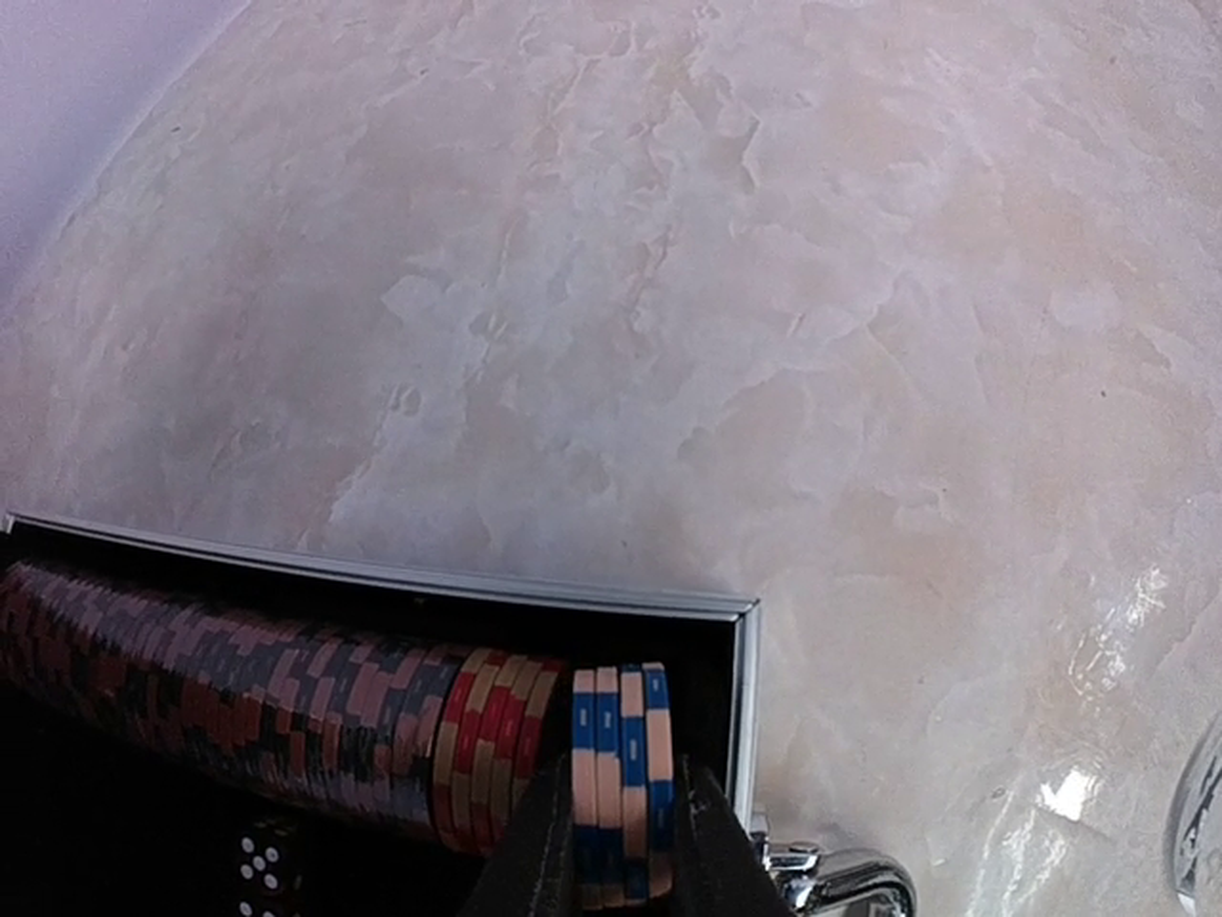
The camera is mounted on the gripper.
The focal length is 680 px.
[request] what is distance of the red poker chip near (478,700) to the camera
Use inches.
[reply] 4.0
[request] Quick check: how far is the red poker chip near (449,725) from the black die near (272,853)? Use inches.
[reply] 2.7
